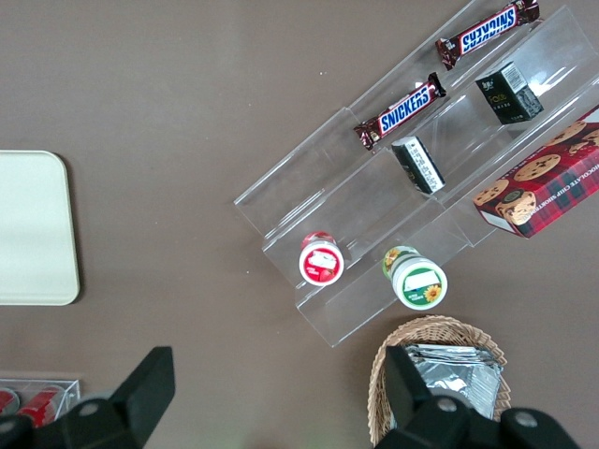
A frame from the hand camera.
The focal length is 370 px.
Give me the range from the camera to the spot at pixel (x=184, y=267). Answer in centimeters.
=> 62
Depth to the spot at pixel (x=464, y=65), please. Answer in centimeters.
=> 54
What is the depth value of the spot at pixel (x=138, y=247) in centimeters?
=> 61
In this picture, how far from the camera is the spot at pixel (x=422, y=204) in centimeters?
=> 59
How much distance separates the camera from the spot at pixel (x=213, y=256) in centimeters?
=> 61
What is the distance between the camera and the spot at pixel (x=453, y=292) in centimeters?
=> 63
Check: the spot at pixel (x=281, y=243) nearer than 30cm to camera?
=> no
